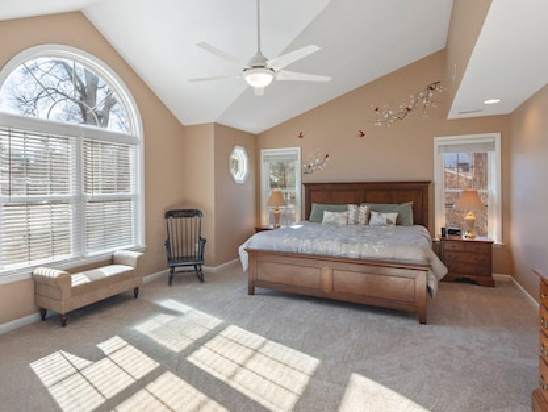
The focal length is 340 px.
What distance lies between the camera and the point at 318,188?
6.22 metres

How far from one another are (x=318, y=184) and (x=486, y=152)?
2.60m

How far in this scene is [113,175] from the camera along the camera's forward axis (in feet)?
14.1

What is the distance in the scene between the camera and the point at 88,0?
3149 mm

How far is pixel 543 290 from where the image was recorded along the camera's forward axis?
2165 millimetres

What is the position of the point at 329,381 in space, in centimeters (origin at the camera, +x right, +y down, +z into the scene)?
(38, 123, 251)

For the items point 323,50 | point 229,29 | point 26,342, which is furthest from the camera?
point 323,50

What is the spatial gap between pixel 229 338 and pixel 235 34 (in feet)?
10.2

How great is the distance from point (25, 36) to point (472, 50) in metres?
4.12

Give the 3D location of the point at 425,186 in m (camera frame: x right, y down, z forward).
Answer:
(2.39, -0.33, 5.59)

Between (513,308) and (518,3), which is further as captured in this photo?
(513,308)

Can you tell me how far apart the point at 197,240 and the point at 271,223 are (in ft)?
5.78

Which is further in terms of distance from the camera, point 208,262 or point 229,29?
point 208,262

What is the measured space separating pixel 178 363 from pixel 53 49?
3392 millimetres

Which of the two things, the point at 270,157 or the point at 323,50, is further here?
the point at 270,157

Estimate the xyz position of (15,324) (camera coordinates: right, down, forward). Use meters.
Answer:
(-2.54, 1.15, 3.20)

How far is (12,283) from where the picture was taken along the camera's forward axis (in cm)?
318

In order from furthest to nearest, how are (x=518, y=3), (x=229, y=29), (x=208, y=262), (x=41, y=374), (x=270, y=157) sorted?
(x=270, y=157) → (x=208, y=262) → (x=229, y=29) → (x=41, y=374) → (x=518, y=3)

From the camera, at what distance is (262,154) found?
6736 mm

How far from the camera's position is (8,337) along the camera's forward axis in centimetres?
302

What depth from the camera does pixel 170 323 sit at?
3.45 meters

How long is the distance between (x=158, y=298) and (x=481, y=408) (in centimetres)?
334

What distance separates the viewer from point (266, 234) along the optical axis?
444 cm
